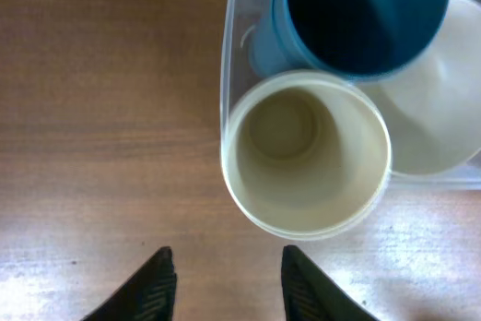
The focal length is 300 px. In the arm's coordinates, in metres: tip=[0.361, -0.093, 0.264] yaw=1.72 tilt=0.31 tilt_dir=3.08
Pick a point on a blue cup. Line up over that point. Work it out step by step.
Blue cup: at (389, 24)
Spot straight below the gripper: (214, 148)
Gap right in the picture ~ 0.107 m
Gap up in the picture ~ 0.102 m
Picture right, in the arm's axes = (cos(yaw), sin(yaw)) = (cos(1.72), sin(1.72)) = (-0.149, 0.989)
Picture up, in the arm's axes = (-sin(yaw), cos(yaw)) = (-0.989, -0.149)
Move = gap right * picture right + gap up * picture up = 0.107 * (-0.149, 0.989) + 0.102 * (-0.989, -0.149) = (-0.117, 0.091) m
Goal = tip + move = (0.361, -0.093) + (-0.117, 0.091) = (0.244, -0.002) m
Length of the move = sqrt((-0.117)**2 + 0.091**2) = 0.148 m
Lined up already (within 0.02 m)? 0.148 >= 0.02, so no
